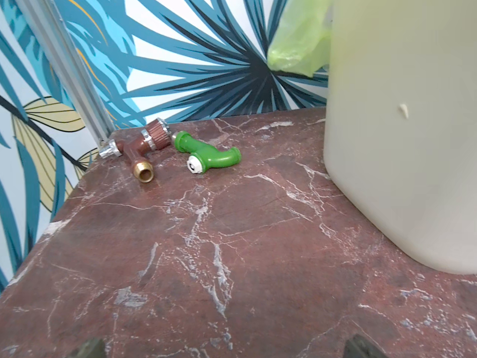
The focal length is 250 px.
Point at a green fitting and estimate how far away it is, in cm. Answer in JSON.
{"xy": [207, 157], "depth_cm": 31.8}
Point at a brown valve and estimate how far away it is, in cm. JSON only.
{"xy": [141, 147], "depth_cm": 36.1}
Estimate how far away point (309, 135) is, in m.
0.347
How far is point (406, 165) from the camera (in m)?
0.168
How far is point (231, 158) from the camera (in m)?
0.319
